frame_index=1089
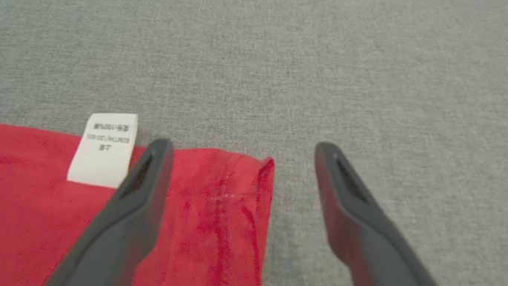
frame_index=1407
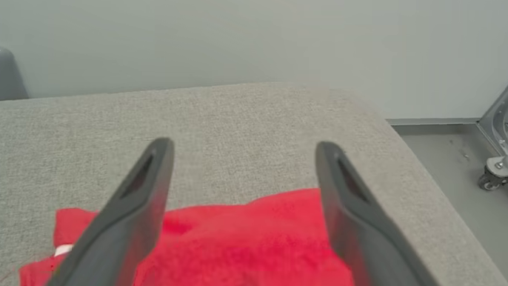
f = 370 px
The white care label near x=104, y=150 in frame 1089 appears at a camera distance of 14.9 cm.
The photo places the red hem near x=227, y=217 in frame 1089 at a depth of 14.1 cm.
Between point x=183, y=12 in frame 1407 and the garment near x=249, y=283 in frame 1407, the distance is 44.4 cm.
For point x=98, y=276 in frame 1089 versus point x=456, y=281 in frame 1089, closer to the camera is point x=98, y=276 in frame 1089.
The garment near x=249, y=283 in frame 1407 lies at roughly 18.3 cm from the camera.
